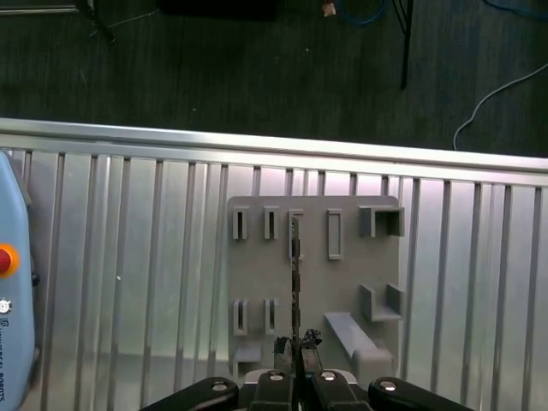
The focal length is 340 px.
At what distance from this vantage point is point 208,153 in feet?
1.356

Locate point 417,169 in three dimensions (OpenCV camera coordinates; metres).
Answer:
(0.181, -0.050, 0.422)

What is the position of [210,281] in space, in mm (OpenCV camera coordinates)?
(-76, 87, 413)

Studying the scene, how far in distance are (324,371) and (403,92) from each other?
4.358 ft

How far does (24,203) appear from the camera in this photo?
37.3 cm

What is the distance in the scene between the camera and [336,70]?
1.248 meters

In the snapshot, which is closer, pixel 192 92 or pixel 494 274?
pixel 494 274

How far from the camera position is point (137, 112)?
48.14 inches

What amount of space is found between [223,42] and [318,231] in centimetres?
107.2

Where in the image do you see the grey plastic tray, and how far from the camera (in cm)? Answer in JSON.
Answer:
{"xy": [350, 273], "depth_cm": 41.1}

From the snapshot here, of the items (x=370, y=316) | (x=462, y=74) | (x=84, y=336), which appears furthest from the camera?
(x=462, y=74)

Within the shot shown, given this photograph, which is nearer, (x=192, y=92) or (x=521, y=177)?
(x=521, y=177)

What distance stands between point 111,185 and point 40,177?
0.282 ft

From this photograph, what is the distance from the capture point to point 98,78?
4.021 feet

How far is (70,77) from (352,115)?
40.90 inches

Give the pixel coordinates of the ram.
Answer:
[294, 273]

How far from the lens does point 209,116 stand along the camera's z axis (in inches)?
48.25

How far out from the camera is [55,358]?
0.407 meters

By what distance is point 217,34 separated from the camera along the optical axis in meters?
1.236
